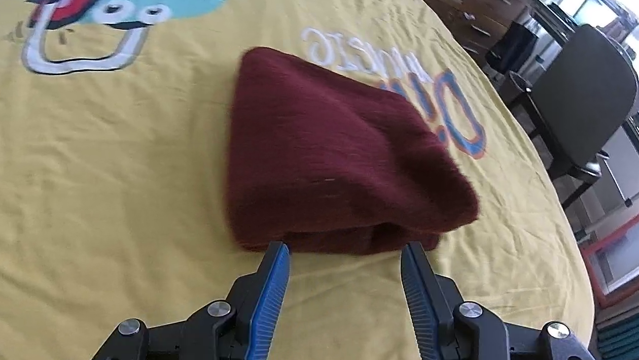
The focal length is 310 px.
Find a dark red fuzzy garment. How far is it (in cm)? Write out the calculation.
Pixel: (335, 151)
Edge pixels: (227, 148), (450, 156)
Apparent size = sqrt((450 - 227)^2 + (156 - 148)^2) = 223 px
True size: about 22.5 cm
Depth = focal length * true size / apparent size = 310 * 22.5 / 223 = 31.3 cm
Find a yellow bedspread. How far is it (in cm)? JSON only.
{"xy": [86, 156], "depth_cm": 25.6}
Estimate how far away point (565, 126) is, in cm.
96.8
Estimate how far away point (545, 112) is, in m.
1.05
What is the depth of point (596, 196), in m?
1.34
